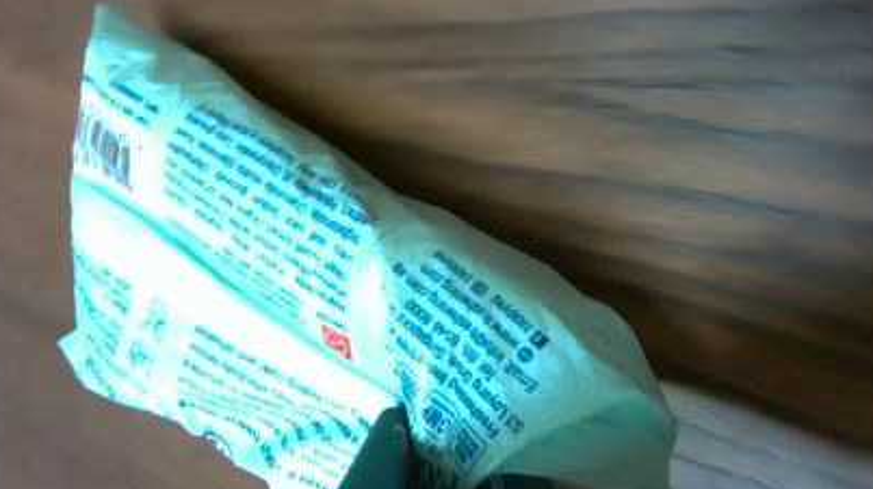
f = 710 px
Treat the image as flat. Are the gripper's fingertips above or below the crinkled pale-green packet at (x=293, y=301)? In the image, the gripper's fingertips are below the crinkled pale-green packet at (x=293, y=301).
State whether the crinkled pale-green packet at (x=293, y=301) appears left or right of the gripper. Left, no doubt.
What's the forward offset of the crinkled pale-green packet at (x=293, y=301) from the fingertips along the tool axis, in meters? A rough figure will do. The crinkled pale-green packet at (x=293, y=301) is 0.02 m ahead.
